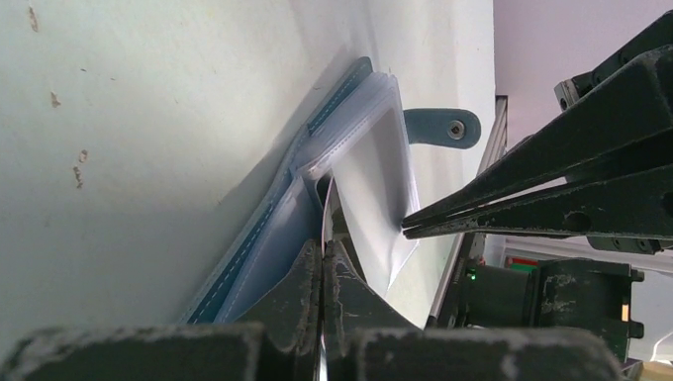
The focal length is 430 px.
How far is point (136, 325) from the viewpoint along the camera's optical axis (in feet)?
0.347

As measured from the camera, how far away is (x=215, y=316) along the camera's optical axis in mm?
124

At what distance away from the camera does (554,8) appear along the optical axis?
52.5 cm

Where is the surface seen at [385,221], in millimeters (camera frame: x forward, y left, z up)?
(197, -22, -14)

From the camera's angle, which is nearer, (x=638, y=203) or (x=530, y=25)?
(x=638, y=203)

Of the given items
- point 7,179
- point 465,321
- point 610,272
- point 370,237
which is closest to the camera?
point 7,179

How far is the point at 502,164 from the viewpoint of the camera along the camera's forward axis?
0.163 meters

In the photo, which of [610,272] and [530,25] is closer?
[610,272]

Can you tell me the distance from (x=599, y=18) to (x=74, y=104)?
0.594 m

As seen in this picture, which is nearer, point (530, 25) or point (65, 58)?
point (65, 58)

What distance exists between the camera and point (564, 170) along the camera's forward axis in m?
0.146

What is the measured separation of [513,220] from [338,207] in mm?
67

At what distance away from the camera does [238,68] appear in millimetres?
130

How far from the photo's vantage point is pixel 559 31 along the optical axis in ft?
1.772

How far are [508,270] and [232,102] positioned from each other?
37.6 centimetres

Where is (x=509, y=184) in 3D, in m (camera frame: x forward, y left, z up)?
(0.161, -0.065, 0.002)

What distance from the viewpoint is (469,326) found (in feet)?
1.380

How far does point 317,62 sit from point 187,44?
6.7 centimetres

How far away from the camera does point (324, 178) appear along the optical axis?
0.504ft

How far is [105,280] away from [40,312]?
0.048 ft

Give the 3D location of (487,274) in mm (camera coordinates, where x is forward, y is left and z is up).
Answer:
(423, -149, -84)

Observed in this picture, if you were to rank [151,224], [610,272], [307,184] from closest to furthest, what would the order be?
[151,224], [307,184], [610,272]

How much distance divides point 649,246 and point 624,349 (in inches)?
9.27
